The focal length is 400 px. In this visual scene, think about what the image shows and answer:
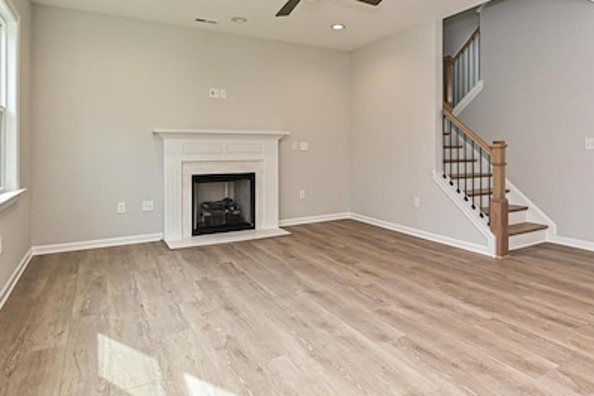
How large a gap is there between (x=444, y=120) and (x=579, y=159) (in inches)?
64.2

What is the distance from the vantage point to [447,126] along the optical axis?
5.34 m

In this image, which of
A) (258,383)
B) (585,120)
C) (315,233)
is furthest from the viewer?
(315,233)

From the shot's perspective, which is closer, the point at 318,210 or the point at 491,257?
the point at 491,257

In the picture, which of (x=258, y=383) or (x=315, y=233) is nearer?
(x=258, y=383)

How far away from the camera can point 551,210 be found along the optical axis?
4.68 metres

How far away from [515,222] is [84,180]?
5216mm

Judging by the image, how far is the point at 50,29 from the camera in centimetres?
465

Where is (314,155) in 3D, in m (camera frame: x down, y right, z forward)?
(-0.70, 0.30, 6.33)

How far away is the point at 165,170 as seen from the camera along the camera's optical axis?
5.17 metres

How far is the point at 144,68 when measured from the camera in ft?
16.9

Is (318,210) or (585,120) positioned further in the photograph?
(318,210)

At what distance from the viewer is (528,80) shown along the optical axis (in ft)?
15.6

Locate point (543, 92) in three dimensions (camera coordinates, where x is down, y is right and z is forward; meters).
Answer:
(-1.31, 3.06, 4.58)

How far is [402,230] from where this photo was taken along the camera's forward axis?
554 centimetres

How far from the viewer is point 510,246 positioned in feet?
14.6

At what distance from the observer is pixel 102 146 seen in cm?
504

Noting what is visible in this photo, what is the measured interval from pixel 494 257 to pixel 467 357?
223 cm

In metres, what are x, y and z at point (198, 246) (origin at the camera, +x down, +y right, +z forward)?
(0.54, -1.11, 4.99)

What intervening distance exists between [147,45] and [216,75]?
35.8 inches

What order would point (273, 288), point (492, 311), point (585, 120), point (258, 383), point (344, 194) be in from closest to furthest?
point (258, 383) < point (492, 311) < point (273, 288) < point (585, 120) < point (344, 194)

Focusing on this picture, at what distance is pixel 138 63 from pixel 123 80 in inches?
10.8

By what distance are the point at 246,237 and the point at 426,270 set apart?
7.95 feet
